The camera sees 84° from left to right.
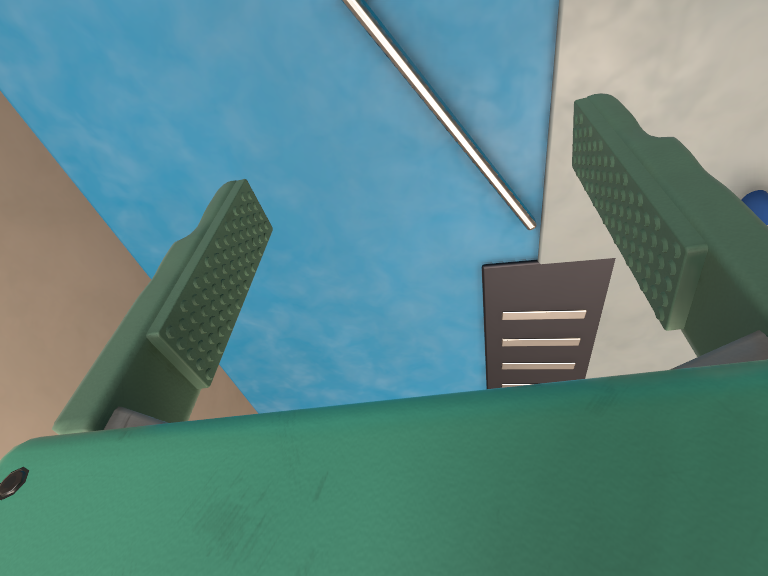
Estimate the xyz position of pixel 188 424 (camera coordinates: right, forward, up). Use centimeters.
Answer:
(-2.6, 5.8, -1.8)

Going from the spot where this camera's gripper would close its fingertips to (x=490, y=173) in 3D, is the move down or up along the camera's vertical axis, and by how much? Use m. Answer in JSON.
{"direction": "up", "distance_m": 0.056}

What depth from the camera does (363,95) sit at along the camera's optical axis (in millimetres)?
327

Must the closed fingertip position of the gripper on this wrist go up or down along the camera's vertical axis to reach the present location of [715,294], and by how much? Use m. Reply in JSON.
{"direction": "down", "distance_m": 0.039}

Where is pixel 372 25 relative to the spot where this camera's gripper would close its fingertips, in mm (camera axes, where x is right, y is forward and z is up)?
(-14, 139, 134)

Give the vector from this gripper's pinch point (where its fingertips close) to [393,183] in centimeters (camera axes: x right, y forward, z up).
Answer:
(0.2, 23.9, 5.5)

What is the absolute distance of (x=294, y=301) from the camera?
50.4 centimetres

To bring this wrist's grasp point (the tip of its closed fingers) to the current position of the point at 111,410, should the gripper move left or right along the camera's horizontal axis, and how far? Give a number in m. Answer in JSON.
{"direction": "left", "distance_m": 0.060}

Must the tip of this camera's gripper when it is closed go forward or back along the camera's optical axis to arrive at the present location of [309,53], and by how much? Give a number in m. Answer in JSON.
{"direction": "forward", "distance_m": 0.167}

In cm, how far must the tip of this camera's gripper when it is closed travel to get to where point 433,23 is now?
20.6

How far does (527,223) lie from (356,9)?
0.718 ft

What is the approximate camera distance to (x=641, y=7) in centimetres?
26.9

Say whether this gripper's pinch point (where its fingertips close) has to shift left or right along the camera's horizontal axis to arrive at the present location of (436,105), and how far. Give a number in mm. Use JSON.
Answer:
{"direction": "right", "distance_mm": 32}

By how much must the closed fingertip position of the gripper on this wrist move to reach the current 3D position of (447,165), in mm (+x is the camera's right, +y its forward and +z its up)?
(47, 222, 66)

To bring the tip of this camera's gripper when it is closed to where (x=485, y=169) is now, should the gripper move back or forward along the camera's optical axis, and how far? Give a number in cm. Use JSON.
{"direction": "forward", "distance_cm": 20.7}

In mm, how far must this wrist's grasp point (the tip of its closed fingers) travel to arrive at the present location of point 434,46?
207

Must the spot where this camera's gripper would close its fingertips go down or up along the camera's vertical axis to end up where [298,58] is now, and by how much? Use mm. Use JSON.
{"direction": "up", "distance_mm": 129}

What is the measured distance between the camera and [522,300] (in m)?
0.465
